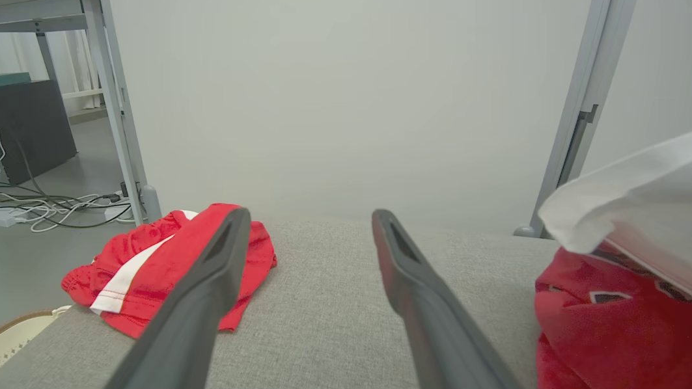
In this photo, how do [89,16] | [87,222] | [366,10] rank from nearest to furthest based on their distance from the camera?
[366,10] → [89,16] → [87,222]

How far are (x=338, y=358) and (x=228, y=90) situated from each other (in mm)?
645

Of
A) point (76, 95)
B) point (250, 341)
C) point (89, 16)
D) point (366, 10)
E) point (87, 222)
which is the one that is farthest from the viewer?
point (76, 95)

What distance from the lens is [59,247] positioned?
3.103 feet

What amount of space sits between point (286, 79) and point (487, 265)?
533 mm

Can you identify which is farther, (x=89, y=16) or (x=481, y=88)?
(x=89, y=16)

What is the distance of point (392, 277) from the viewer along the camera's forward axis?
8.4 cm

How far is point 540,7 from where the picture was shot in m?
0.559

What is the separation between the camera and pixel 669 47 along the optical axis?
1.818ft

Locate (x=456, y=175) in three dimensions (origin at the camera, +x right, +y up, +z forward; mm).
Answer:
(234, 40, 697)

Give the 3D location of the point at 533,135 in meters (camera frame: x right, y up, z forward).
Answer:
(0.363, 0.114, 0.642)

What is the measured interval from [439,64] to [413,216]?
327 mm

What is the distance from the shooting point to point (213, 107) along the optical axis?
72.8 cm

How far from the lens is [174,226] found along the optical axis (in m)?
0.375

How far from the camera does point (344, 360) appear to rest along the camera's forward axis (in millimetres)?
240

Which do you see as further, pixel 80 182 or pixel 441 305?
pixel 80 182

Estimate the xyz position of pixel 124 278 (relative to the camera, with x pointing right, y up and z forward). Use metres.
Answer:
(-0.209, -0.080, 0.281)

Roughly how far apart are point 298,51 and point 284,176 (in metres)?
0.283

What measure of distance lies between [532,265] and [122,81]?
0.927m

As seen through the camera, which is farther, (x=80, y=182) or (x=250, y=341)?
(x=80, y=182)

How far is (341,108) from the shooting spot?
681 millimetres

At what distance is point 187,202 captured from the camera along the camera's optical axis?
33.61 inches

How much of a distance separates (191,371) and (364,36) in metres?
0.660
